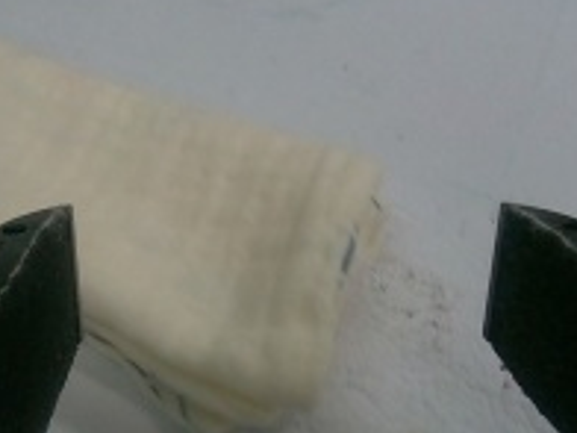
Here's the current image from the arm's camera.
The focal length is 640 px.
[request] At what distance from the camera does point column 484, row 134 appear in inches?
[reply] 7.7 inches
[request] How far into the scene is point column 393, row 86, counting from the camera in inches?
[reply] 8.2 inches
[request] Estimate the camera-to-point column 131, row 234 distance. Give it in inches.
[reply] 5.8 inches
